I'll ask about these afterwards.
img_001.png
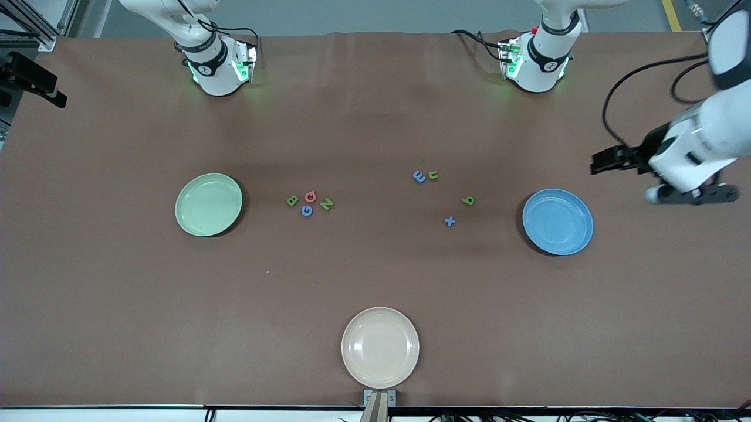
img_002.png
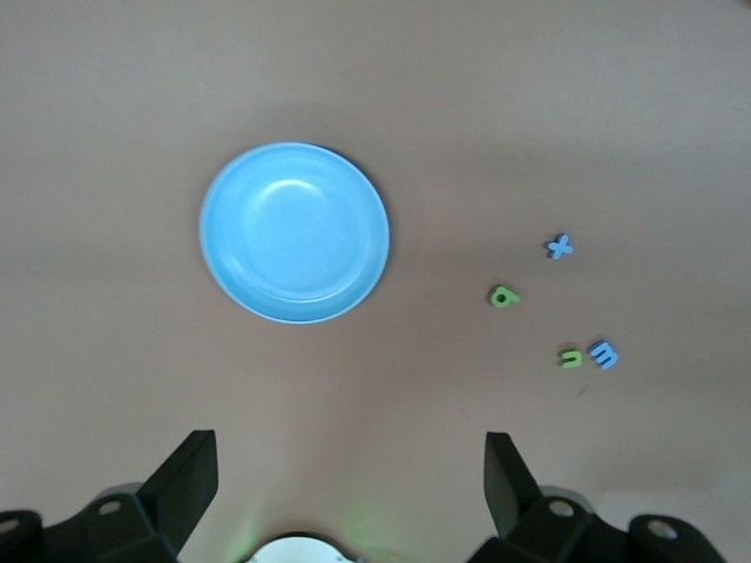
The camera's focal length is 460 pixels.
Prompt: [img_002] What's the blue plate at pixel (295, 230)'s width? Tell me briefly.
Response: 20.1 centimeters, roughly.

